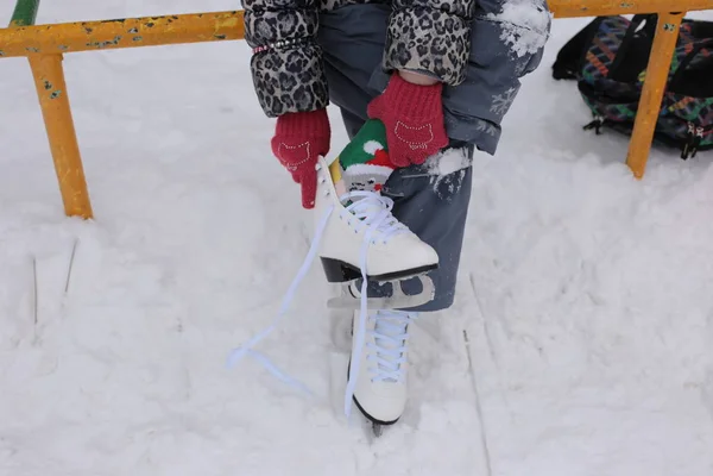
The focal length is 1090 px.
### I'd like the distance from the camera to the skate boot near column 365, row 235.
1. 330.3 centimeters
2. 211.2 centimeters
2. 211.2 centimeters

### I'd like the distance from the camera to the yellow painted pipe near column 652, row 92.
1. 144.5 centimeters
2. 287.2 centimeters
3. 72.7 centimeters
2. 287.2 centimeters

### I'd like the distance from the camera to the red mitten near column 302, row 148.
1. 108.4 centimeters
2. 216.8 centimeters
2. 216.8 centimeters

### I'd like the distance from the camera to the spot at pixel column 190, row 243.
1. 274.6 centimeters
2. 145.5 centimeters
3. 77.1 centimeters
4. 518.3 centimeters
1. 274.6 centimeters

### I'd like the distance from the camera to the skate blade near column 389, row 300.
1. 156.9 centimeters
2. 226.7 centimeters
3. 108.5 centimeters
2. 226.7 centimeters

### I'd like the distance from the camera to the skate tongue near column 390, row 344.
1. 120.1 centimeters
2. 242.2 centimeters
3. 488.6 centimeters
2. 242.2 centimeters

